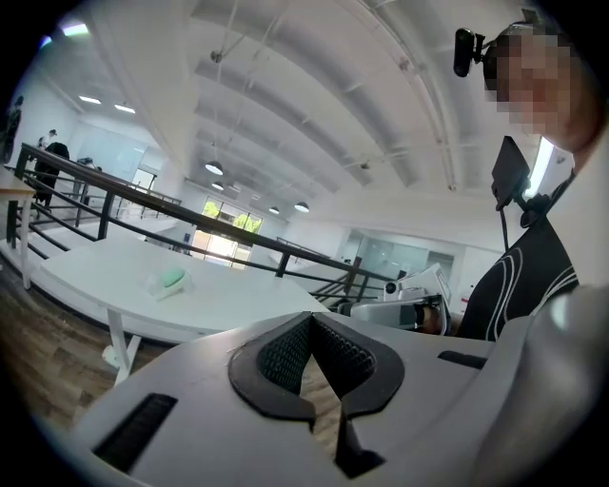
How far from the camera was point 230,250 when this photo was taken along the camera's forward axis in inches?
282.08

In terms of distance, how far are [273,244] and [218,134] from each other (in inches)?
198.45

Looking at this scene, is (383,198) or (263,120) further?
(383,198)

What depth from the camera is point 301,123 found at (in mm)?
2806

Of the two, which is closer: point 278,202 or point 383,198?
point 383,198

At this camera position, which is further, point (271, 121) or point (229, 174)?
point (229, 174)

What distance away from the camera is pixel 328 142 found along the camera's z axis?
3.24 meters

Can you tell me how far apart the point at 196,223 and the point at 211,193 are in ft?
21.78

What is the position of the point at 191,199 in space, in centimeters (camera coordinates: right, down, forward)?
(-530.6, -201.4, 541.0)

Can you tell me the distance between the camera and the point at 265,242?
1.01 metres

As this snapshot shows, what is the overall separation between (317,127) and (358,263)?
147.47 inches

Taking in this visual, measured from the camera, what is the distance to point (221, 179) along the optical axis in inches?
225.95

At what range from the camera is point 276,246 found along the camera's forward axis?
3.500 ft

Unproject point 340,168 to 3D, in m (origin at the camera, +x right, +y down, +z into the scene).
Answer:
(1.011, -2.306, 4.113)

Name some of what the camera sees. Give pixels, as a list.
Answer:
- floor (37, 361)

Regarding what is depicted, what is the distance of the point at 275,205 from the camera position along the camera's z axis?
6.99 metres

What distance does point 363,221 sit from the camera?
13.862 ft

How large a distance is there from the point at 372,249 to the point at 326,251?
1924 millimetres
